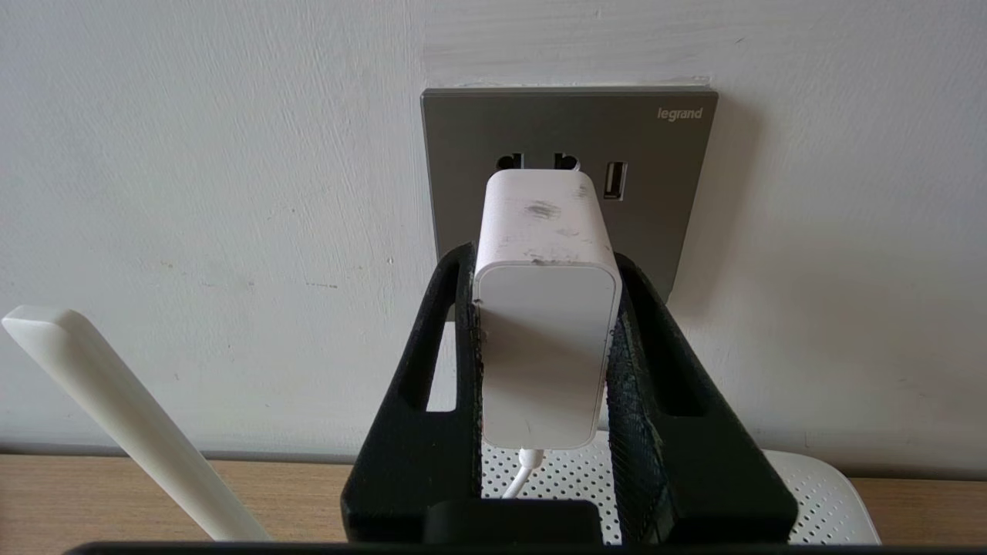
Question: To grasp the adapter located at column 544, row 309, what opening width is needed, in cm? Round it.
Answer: 3 cm

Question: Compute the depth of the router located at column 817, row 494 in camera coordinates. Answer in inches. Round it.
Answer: 8 in

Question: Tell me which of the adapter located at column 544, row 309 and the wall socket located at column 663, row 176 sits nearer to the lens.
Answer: The adapter

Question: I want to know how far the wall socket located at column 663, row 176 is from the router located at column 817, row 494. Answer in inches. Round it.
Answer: 6 in

